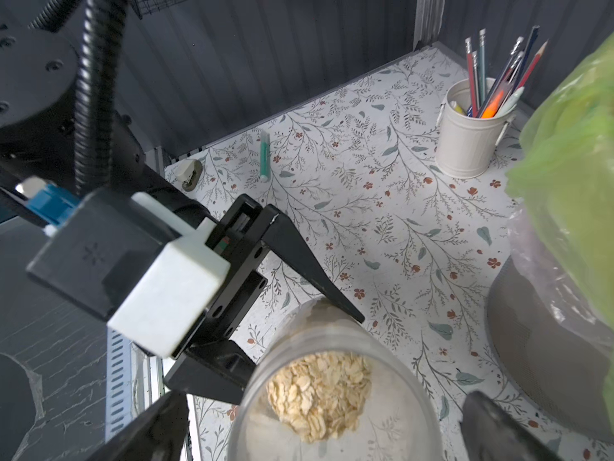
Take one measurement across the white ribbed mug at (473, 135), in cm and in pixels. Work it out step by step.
Physical span ≈ 9.9 cm
Edge pixels: (438, 117), (495, 147)
Apparent span = sqrt((495 - 438)^2 + (147 - 117)^2) = 64 px
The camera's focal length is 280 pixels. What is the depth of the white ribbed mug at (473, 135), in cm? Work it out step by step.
Depth = focal length * physical span / apparent span = 280 * 9.9 / 64 = 43.3 cm
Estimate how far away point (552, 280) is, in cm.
19.8
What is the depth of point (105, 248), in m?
0.079
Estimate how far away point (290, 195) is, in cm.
54.2
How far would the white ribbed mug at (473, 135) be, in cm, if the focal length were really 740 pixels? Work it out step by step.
Depth = focal length * physical span / apparent span = 740 * 9.9 / 64 = 114.5 cm
